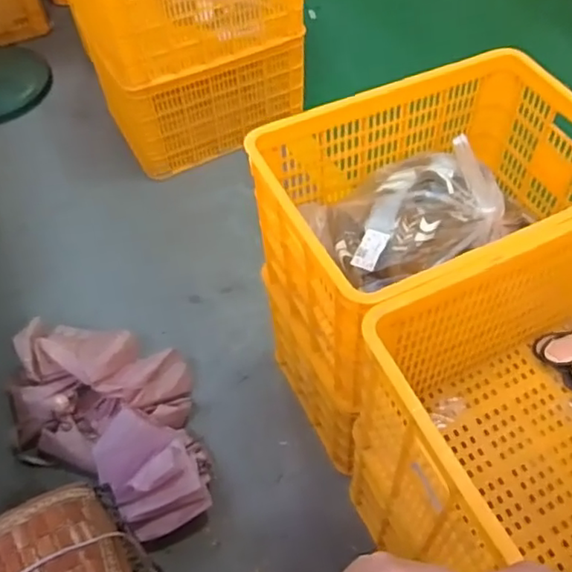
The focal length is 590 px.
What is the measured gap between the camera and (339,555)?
52.00 inches

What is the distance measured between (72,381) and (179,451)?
0.324 m

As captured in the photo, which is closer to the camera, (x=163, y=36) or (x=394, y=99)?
(x=394, y=99)

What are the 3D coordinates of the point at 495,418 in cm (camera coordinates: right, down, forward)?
(40.3, 25.3, 109.5)

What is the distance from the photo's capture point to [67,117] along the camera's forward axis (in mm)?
2140

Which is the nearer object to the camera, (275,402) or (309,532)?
(309,532)

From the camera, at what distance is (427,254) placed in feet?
3.573

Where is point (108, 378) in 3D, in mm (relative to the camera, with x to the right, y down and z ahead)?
(-412, 221, 1457)

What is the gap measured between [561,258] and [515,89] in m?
0.387

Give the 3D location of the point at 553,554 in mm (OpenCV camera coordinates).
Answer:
(447, 449, 946)

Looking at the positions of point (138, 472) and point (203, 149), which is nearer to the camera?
point (138, 472)

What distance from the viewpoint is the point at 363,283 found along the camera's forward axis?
3.596 feet

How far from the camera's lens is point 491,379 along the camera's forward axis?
1138 mm

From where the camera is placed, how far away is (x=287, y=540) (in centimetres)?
134.8

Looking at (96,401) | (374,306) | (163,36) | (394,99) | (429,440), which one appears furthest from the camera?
(163,36)

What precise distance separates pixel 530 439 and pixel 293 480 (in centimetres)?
60.1

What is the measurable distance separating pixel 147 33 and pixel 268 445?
44.99 inches

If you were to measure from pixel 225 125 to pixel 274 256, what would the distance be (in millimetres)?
955

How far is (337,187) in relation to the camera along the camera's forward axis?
1.203 m

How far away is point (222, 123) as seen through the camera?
1983 millimetres

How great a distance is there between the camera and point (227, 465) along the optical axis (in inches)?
58.18

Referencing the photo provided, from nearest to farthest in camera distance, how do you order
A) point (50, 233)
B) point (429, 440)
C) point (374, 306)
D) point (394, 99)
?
point (429, 440) < point (374, 306) < point (394, 99) < point (50, 233)

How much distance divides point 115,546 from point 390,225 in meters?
0.699
